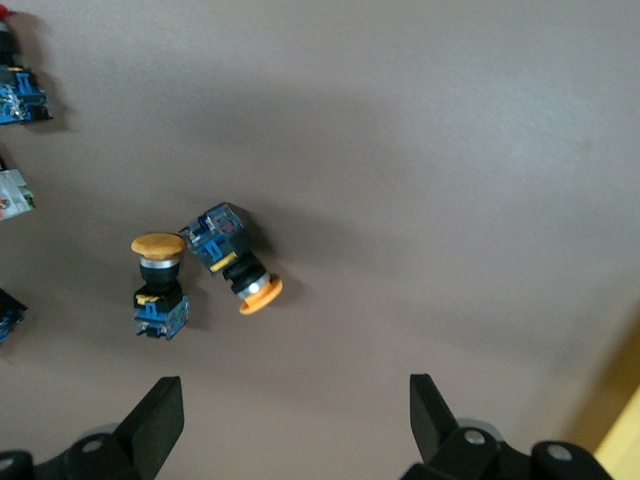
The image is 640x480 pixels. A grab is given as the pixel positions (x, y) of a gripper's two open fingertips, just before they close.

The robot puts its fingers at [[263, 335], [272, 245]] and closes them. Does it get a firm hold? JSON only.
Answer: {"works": false, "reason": "slips"}

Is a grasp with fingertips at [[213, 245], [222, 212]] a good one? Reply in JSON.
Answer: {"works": false, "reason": "too_narrow"}

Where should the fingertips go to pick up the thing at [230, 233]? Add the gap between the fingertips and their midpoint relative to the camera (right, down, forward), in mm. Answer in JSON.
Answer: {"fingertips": [[231, 315], [307, 267]], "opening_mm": 80, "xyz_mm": [-43, 40, 307]}

